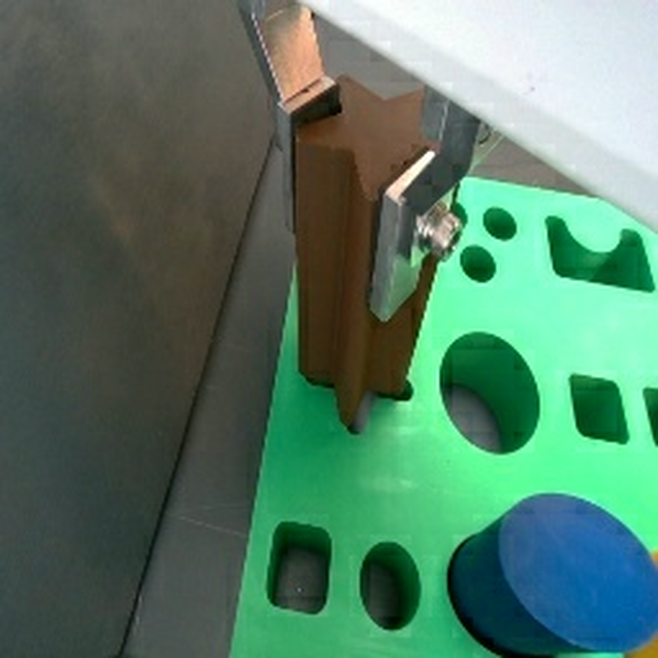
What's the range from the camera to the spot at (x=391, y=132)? approximately 136 millimeters
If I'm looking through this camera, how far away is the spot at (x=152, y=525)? approximately 222 millimeters
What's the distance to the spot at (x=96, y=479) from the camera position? approximately 202 millimeters
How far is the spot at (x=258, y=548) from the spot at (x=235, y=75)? approximately 273 millimeters
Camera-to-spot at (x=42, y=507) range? approximately 183 millimeters
